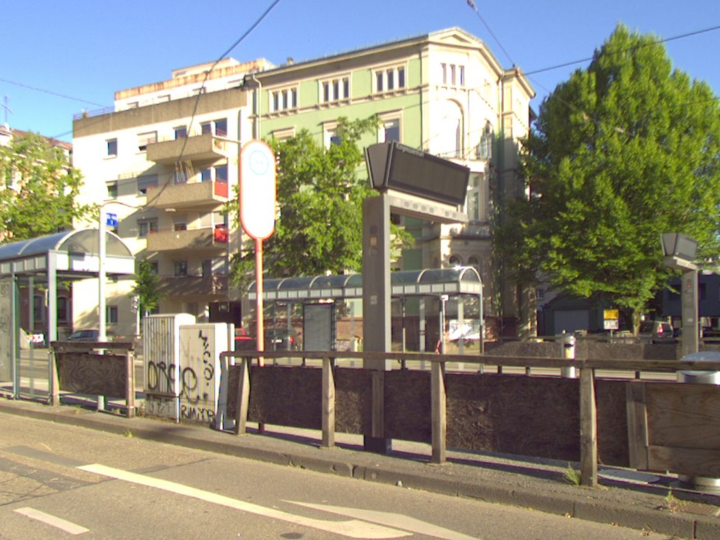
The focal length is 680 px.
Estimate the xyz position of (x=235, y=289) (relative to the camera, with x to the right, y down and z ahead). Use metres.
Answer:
(-7.52, 1.16, 40.81)

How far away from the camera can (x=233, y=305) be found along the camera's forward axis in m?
47.2

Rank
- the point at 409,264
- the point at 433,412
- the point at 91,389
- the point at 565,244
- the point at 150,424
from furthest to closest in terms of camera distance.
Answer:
the point at 409,264 → the point at 565,244 → the point at 91,389 → the point at 150,424 → the point at 433,412

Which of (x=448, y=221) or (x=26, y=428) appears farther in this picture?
(x=26, y=428)

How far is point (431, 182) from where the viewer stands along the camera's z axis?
7.80m

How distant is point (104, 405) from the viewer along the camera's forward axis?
34.1ft

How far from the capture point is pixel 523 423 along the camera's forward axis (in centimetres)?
593

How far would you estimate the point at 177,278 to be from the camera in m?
43.1

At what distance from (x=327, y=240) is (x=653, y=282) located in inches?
667

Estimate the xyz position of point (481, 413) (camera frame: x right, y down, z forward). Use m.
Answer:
(1.09, 1.27, 6.16)

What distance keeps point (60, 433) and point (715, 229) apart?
104 feet

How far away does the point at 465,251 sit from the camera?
35.0m

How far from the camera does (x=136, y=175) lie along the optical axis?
4489cm

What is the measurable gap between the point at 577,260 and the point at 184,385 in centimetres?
2841

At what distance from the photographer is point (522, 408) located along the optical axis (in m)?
5.94

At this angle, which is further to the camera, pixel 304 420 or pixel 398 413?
pixel 304 420

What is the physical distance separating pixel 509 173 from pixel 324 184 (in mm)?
13503

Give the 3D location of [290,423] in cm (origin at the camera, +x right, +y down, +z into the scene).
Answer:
(-81, 172, 774)

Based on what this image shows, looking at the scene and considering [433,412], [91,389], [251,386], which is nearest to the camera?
[433,412]

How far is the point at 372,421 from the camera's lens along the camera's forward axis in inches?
274

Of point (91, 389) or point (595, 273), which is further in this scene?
point (595, 273)

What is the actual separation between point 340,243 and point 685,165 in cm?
1484

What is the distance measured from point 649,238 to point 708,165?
17.1 ft
